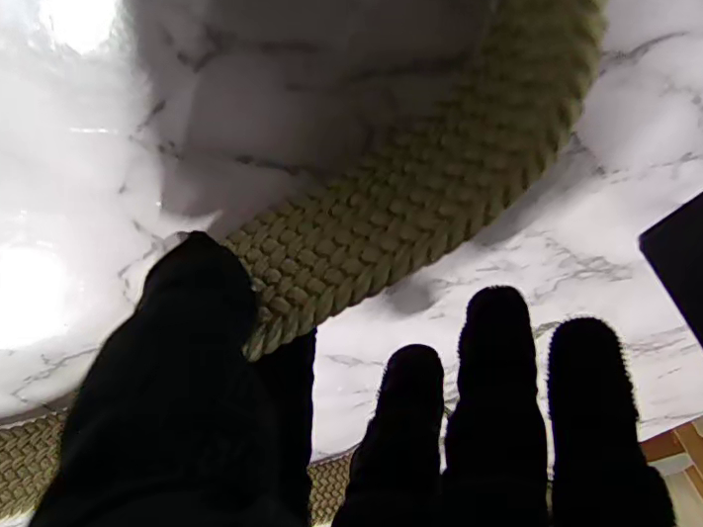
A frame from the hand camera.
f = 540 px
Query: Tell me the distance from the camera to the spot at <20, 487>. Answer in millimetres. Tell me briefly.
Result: Estimated at 169 millimetres.
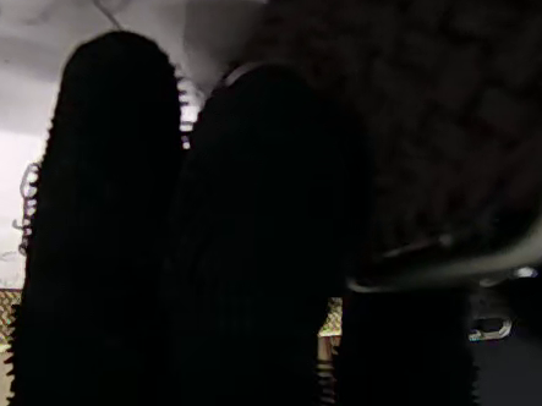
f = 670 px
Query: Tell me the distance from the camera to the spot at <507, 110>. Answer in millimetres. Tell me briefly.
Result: Estimated at 67 millimetres.
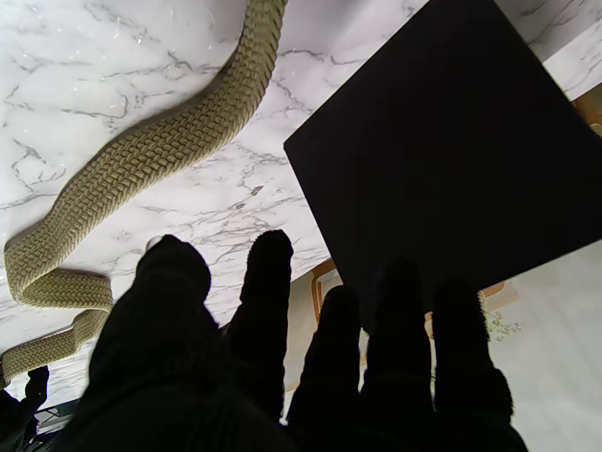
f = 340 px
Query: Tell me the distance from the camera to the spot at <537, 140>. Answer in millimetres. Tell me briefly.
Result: Estimated at 149 millimetres.
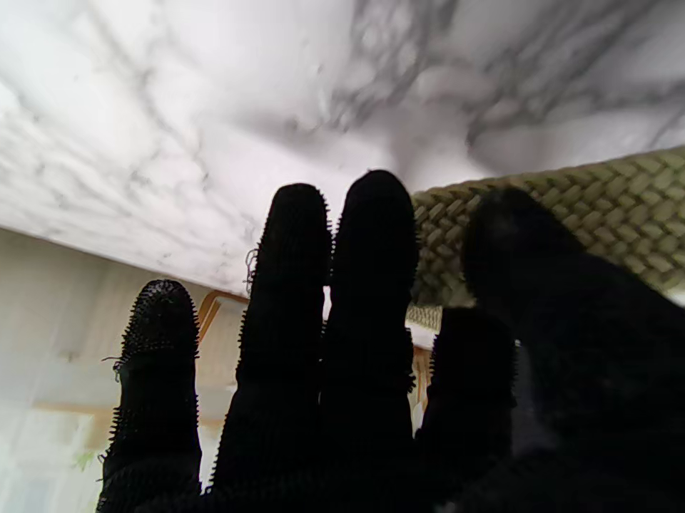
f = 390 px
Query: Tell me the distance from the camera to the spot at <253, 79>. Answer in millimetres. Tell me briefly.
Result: Estimated at 121 millimetres.
